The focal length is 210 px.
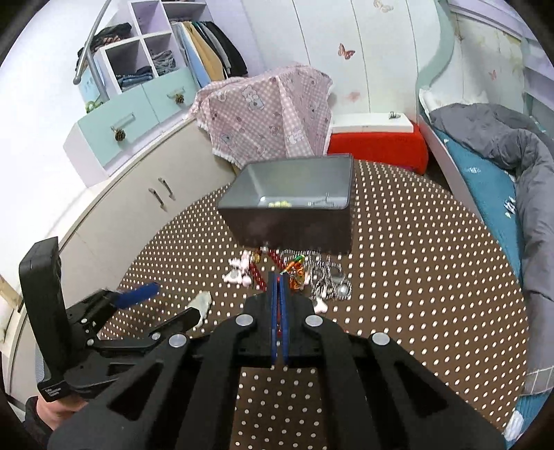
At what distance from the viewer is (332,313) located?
17.7 cm

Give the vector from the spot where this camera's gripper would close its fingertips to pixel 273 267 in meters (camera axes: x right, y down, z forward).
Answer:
(-0.004, 0.010, 0.105)

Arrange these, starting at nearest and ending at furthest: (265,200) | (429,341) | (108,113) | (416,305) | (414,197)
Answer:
1. (429,341)
2. (416,305)
3. (414,197)
4. (265,200)
5. (108,113)

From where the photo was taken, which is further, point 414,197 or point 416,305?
point 414,197

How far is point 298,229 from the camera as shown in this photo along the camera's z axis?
211 millimetres

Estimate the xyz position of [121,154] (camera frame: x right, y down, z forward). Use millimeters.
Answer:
(-648, -300, 688)

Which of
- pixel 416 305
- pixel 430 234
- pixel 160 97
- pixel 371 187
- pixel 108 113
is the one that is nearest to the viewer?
pixel 416 305

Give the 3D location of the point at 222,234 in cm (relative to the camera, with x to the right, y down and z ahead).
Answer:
(-7.6, 1.2, 29.8)

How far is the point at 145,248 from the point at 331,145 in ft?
4.167

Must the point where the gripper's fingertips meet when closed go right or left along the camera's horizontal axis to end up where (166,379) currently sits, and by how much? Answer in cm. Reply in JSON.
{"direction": "left", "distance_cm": 3.4}

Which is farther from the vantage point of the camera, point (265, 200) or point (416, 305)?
point (265, 200)

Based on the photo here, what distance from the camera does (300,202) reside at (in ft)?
0.968

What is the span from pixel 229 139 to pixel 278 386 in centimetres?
111.6

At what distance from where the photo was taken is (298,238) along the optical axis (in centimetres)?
22.1

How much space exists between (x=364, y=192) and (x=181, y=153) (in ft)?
2.881

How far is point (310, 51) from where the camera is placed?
111.9 cm

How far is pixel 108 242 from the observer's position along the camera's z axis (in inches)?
22.99

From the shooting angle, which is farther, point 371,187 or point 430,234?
point 371,187

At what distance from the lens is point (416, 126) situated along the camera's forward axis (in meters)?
1.145

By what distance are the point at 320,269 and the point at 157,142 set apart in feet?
2.862

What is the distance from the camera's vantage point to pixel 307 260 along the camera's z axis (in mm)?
226

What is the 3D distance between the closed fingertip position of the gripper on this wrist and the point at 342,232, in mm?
94

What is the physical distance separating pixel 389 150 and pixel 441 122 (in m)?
0.413

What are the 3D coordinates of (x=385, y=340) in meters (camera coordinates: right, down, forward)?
(0.040, 0.042, 0.062)

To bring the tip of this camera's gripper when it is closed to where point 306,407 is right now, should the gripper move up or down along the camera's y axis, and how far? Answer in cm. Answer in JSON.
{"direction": "down", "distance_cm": 10.8}

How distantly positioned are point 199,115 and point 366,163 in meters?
0.936

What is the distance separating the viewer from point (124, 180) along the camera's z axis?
63.6 cm
